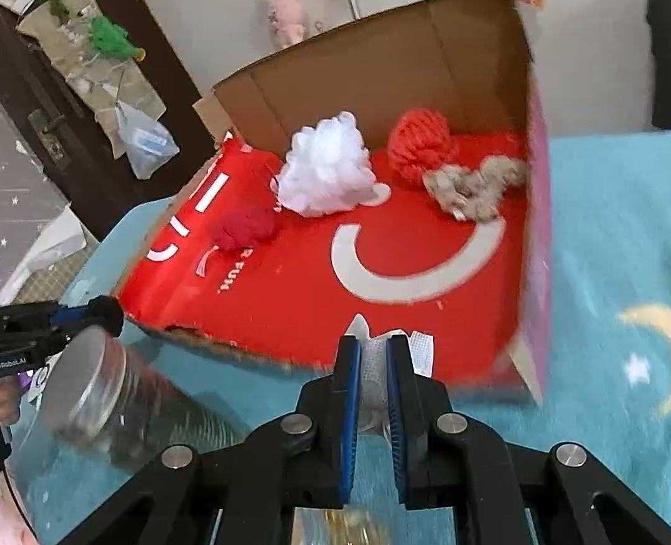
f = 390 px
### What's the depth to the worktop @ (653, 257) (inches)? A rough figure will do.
7in

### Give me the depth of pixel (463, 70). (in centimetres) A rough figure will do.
29cm

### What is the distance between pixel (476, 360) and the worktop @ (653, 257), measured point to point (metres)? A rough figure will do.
0.13m

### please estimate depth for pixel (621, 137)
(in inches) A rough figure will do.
10in

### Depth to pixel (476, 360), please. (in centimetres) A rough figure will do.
20cm

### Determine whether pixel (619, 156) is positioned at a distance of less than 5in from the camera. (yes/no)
no

